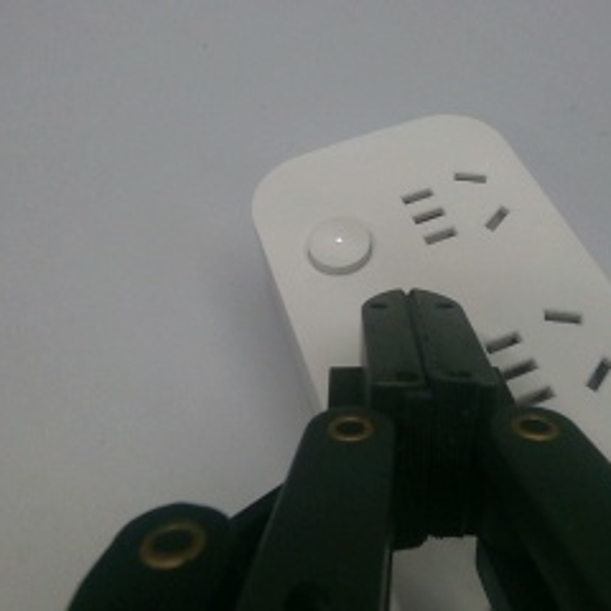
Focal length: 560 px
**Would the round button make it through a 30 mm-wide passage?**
Yes

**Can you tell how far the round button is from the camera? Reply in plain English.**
The estimated depth of the round button from the camera is 131 mm.

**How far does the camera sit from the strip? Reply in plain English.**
The strip appears at a camera distance of 136 mm.

